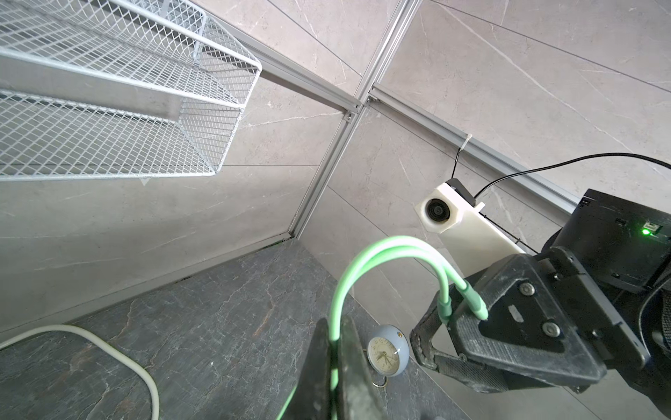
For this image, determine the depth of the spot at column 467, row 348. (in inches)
Roughly 4.6in from the viewpoint.

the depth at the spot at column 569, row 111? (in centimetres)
Close to 44.3cm.

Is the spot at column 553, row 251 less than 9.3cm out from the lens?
no

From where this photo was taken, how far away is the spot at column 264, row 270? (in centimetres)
Roughly 58.1cm from the viewpoint.

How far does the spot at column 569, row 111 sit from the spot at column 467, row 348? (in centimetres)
Around 54.8cm.

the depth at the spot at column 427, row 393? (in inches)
Close to 20.9in.

